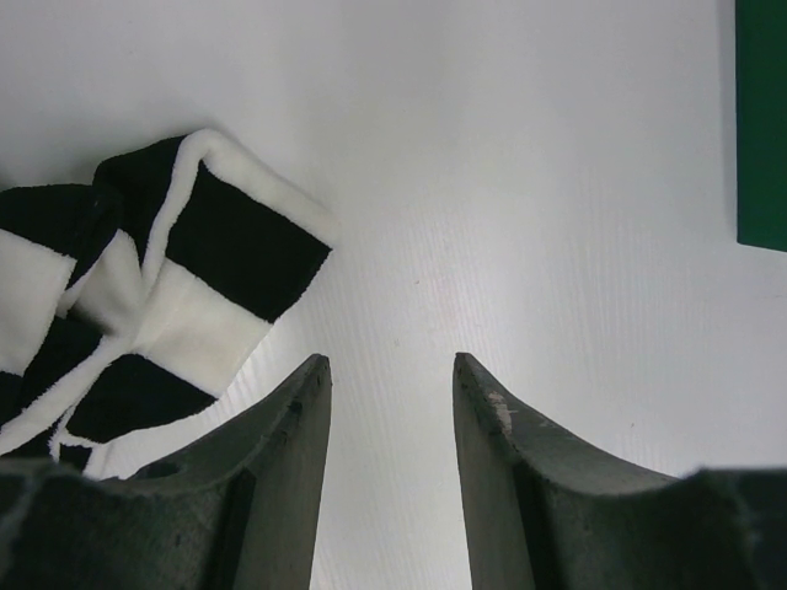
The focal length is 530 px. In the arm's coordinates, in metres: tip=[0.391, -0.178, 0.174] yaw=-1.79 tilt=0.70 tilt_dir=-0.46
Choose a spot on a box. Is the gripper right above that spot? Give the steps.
Box: pixel (783, 135)
Where the gripper would land: (336, 272)
Error right in the picture ≈ 0.260 m
Error up in the picture ≈ 0.075 m
Picture right, in the arm's axes = (cos(yaw), sin(yaw)) = (cos(-1.79), sin(-1.79)) = (-0.217, -0.976)
Picture up, in the arm's axes = (-sin(yaw), cos(yaw)) = (0.976, -0.217)
Move = error right × picture right + error up × picture up = 0.260 × (-0.217, -0.976) + 0.075 × (0.976, -0.217) = (0.017, -0.270) m
Goal = tip + move = (0.391, -0.178) + (0.017, -0.270) = (0.408, -0.448) m
Length of the move = √(0.017² + (-0.270)²) = 0.271 m
Lined up (within 0.02 m)? 0.271 ≥ 0.02, so no
